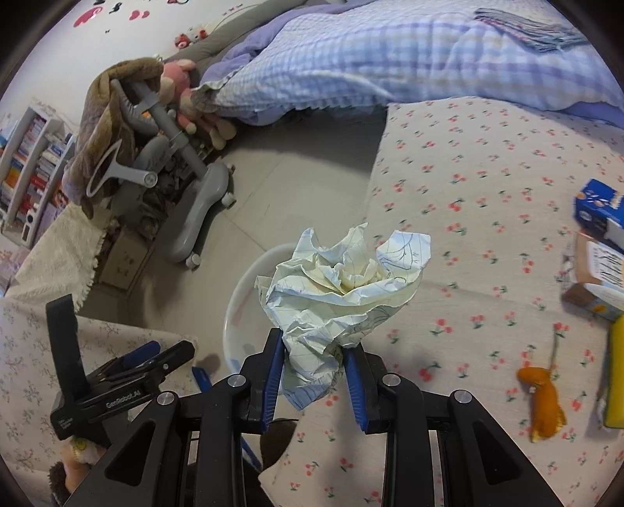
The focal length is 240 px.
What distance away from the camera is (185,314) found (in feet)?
2.968

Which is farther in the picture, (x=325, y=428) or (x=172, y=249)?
(x=172, y=249)

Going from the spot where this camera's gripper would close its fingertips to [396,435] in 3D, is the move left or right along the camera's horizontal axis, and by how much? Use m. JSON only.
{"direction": "right", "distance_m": 0.021}

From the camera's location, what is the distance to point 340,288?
0.105 m

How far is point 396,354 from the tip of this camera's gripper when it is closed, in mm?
92

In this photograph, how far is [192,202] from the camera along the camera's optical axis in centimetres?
104.6

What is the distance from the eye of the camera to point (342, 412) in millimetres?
188

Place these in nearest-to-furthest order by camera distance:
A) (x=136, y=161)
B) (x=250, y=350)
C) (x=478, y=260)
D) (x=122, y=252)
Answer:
(x=478, y=260)
(x=250, y=350)
(x=136, y=161)
(x=122, y=252)

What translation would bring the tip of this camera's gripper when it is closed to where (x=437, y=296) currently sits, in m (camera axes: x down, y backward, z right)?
(-0.018, -0.054, 0.103)

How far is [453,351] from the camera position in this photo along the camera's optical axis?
0.523 feet

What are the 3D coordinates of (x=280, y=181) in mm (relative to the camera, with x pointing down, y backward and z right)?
(-379, -918, -134)

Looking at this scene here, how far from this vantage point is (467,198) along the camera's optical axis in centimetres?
19.8

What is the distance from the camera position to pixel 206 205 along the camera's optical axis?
3.316 feet

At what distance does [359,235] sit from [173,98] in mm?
1596

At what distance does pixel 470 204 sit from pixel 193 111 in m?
1.492

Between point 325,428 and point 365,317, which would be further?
point 325,428

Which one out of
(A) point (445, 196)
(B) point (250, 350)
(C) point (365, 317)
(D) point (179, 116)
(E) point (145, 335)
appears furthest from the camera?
(D) point (179, 116)

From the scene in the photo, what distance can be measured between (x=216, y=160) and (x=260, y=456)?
1.625 metres

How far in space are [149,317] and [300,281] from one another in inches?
53.19

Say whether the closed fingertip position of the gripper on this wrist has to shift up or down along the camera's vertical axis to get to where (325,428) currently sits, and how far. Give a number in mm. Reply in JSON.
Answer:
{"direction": "down", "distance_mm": 104}

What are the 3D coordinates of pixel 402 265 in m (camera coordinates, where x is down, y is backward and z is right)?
(-0.004, -0.096, 0.037)

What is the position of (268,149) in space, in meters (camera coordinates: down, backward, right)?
(-0.642, -1.097, -0.231)

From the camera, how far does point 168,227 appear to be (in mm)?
1100

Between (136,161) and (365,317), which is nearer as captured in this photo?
(365,317)

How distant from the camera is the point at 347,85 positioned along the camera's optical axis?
43.8 cm

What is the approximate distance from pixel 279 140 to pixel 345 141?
42.8cm

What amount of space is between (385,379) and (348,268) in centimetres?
5.2
